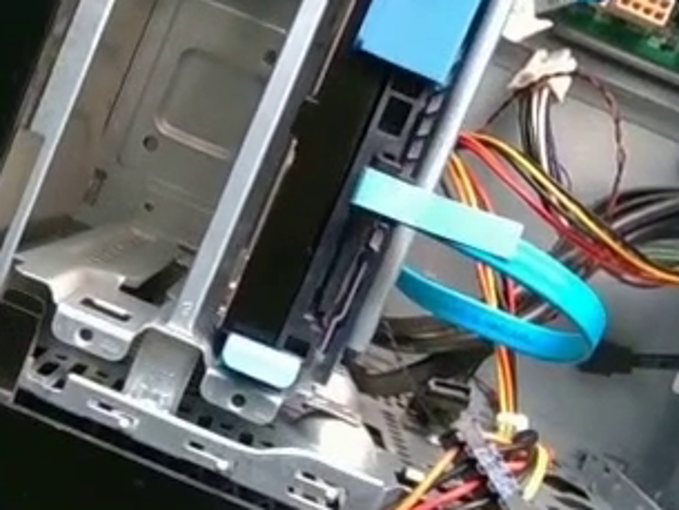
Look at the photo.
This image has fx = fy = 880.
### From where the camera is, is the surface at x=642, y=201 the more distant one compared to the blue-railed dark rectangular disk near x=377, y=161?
yep

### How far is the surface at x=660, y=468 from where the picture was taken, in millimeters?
approx. 360 mm

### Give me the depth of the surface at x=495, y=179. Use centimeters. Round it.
approx. 34 cm

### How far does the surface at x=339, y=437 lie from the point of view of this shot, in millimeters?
approx. 211 mm

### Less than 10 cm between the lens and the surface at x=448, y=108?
nope

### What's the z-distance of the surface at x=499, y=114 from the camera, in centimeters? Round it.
approx. 34 cm

